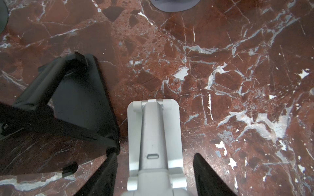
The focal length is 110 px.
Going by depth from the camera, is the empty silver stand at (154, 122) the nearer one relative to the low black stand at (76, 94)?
yep
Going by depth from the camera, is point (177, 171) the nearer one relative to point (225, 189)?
nope
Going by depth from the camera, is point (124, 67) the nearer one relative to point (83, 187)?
nope
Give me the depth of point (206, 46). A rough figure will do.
15 cm
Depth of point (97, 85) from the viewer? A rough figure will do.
15 cm
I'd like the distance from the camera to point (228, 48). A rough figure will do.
15 cm
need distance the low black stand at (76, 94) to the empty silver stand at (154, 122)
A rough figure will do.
11 cm
